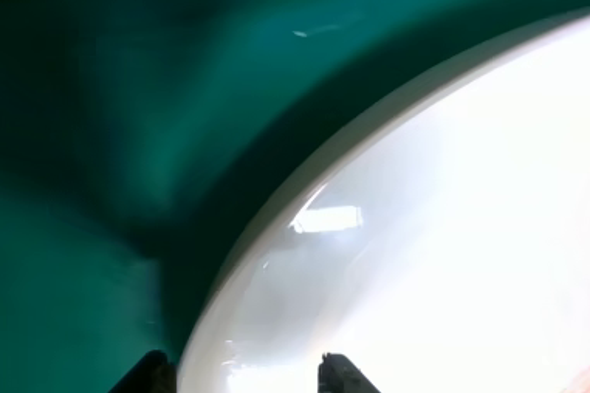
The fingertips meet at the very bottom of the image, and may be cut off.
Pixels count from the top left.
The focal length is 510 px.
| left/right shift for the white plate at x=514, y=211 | 6.2 cm to the right |
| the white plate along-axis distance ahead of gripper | 3.2 cm |
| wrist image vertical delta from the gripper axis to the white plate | 1.9 cm up |
